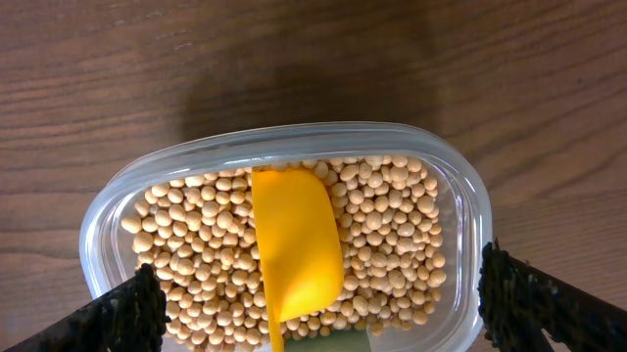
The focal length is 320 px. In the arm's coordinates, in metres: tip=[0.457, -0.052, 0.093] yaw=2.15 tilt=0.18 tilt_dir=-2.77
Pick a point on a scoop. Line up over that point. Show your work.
Scoop: pixel (295, 220)
Going straight down, the gripper lands at: (307, 236)
Error right in the image ~ -0.005 m
Error up in the image ~ 0.007 m
Image right, in the arm's axes = (cos(yaw), sin(yaw)) = (cos(2.15), sin(2.15)) = (-0.547, 0.837)
Image up, in the arm's axes = (-sin(yaw), cos(yaw)) = (-0.837, -0.547)
Move = error right * image right + error up * image up = -0.005 * (-0.547, 0.837) + 0.007 * (-0.837, -0.547) = (-0.003, -0.008) m
Target = tip + move = (0.457, -0.052) + (-0.003, -0.008) = (0.454, -0.060) m
Distance to move = sqrt((-0.003)**2 + (-0.008)**2) = 0.009 m
Lined up before the move (within 0.02 m)? 0.009 < 0.02, so yes
